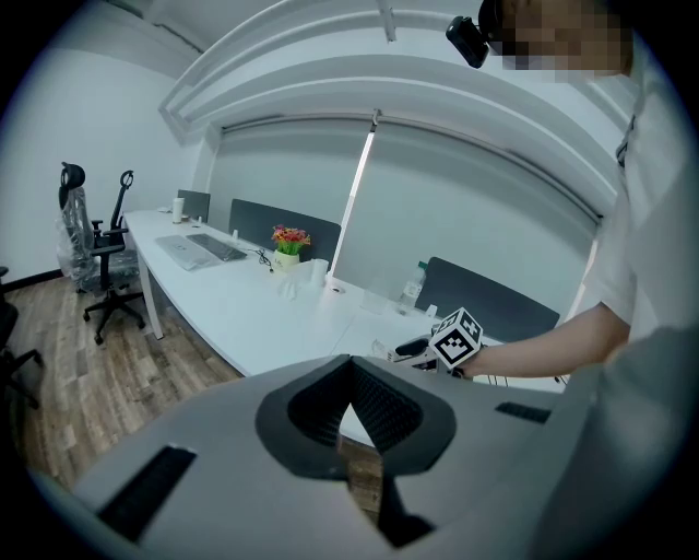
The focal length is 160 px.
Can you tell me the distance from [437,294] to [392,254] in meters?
0.398

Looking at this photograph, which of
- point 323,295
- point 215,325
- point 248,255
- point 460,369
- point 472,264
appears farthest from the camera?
point 472,264

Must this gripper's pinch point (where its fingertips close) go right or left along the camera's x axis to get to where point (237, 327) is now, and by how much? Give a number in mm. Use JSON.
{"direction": "left", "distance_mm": 257}

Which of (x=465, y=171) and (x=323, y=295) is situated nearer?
(x=323, y=295)

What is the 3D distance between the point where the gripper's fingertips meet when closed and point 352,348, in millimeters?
292

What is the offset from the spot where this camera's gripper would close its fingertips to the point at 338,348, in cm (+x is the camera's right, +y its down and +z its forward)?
(-3.7, 11.3, 25.3)

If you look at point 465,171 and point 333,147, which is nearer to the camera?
point 465,171

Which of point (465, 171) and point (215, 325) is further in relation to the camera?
point (465, 171)

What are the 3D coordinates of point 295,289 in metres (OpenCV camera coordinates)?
(-0.190, 0.045, 0.554)

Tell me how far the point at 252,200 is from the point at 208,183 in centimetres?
90.2

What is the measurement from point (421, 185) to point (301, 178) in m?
0.804

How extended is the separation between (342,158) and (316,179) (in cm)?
23.0

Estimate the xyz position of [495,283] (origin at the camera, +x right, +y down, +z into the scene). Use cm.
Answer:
(61.4, 3.2, 56.9)

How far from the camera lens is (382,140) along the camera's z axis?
0.848 m

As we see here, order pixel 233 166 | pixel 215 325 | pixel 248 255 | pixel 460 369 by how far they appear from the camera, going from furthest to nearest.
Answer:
1. pixel 233 166
2. pixel 248 255
3. pixel 215 325
4. pixel 460 369

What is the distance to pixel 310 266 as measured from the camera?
0.632 metres

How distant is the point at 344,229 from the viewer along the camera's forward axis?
1.037 m

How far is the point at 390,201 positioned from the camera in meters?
0.916

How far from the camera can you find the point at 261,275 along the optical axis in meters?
0.589

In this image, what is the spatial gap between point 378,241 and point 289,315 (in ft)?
2.384

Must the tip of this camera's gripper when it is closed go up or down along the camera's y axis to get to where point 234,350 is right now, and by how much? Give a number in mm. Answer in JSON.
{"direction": "down", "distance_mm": 87}

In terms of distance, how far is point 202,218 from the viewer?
1030 millimetres

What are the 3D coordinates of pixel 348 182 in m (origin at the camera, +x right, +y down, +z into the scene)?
(-0.009, -0.601, 0.969)

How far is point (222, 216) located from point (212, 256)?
1.247 m

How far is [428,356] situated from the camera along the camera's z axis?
0.292 m

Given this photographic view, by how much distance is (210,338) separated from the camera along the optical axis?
10.20 inches

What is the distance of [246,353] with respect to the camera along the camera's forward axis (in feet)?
0.870
